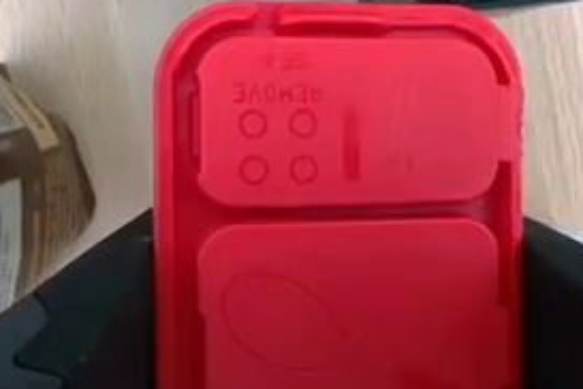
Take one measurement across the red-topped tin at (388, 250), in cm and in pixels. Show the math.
Actual size ≈ 4.7 cm
Edge pixels: (154, 250), (522, 250)
Size in pixels = 522 − 154 = 368 px
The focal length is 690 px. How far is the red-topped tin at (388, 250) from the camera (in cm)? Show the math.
Depth = focal length × actual size / size in pixels = 690 × 4.7 / 368 = 8.8 cm
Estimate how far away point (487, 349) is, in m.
0.085
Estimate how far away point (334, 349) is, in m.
0.083
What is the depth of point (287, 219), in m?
0.085
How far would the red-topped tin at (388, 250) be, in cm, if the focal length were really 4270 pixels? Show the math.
Depth = focal length × actual size / size in pixels = 4270 × 4.7 / 368 = 54.5 cm
